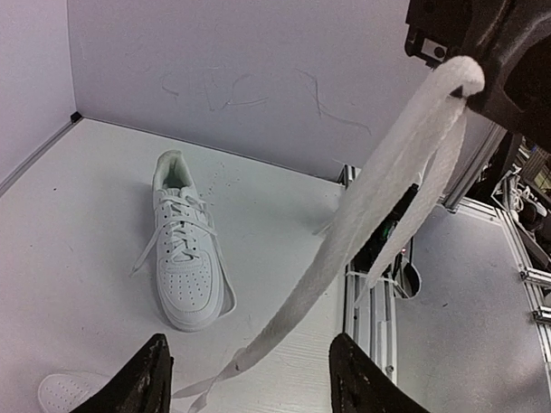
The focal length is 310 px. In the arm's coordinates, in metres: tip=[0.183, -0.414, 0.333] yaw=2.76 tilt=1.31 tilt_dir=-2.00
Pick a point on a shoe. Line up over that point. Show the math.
Shoe: at (194, 286)
Going straight down, the gripper lands: below the picture
Gap right in the picture ≈ -0.038 m
Gap up in the picture ≈ 0.179 m
Picture right, in the arm's axes = (cos(yaw), sin(yaw)) = (cos(2.76), sin(2.76)) = (-0.928, 0.372)
Picture up, in the arm's axes = (-sin(yaw), cos(yaw)) = (-0.372, -0.928)
Move = gap right · picture right + gap up · picture up = -0.038 · (-0.928, 0.372) + 0.179 · (-0.372, -0.928) = (-0.031, -0.180) m
Target = tip + move = (0.183, -0.414) + (-0.031, -0.180) = (0.152, -0.594) m
Length of the move = √((-0.031)² + (-0.180)²) = 0.183 m
Lined up already (within 0.02 m)? 0.183 ≥ 0.02, so no
